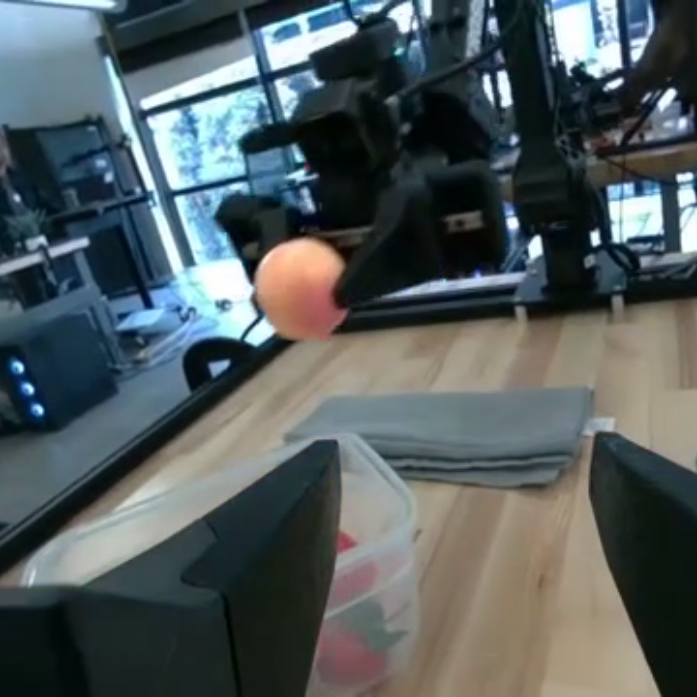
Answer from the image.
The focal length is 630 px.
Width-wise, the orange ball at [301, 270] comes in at 1.6 in.
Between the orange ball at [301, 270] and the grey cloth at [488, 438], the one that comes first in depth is the orange ball.
